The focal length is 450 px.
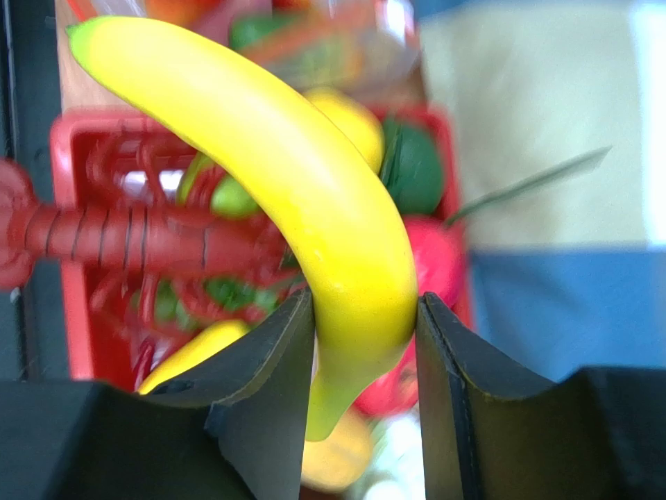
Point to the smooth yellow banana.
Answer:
(278,157)

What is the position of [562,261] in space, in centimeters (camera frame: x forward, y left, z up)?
(30.9, -16.5, -0.8)

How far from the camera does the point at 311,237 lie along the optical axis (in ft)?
0.399

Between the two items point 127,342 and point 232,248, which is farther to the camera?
point 127,342

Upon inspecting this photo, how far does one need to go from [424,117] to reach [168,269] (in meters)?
0.225

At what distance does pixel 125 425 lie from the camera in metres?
0.041

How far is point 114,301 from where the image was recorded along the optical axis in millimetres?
312

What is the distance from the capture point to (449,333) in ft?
0.332

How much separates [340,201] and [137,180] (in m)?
0.234

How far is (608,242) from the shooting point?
309mm

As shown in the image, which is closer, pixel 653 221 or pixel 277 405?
pixel 277 405

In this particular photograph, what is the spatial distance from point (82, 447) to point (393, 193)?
0.998 ft

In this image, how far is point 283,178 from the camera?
117mm

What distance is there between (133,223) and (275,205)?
19.6 cm

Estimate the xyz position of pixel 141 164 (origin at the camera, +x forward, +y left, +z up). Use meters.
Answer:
(0.302, 0.125, 0.056)

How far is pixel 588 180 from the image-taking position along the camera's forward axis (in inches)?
12.13

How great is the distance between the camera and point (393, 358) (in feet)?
0.471

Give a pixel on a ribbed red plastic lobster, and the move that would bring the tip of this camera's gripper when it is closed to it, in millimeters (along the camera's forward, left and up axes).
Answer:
(121,235), offset (134, 139, 25)
